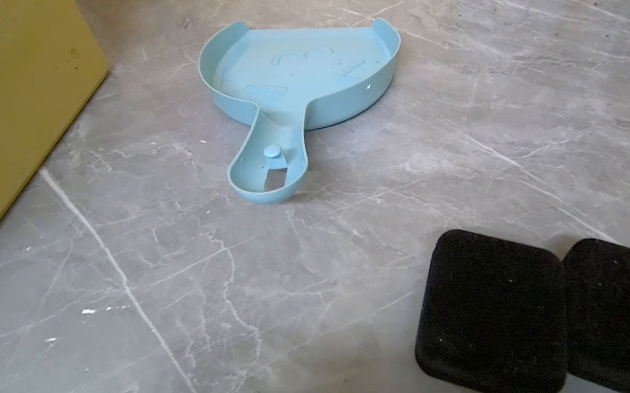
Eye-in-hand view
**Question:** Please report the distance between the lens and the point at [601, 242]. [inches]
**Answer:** 6.1 inches.

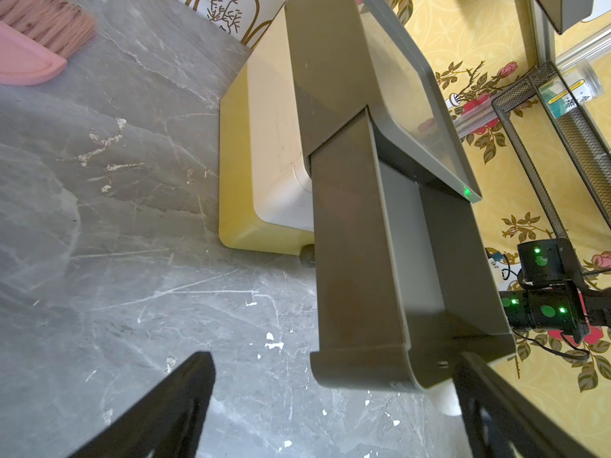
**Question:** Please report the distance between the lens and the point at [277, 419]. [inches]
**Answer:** 10.4 inches.

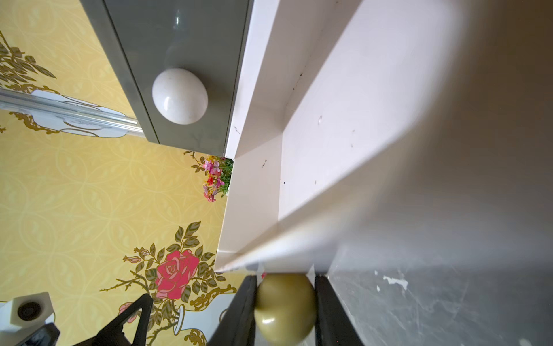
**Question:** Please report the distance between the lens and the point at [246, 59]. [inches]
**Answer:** 4.1 inches.

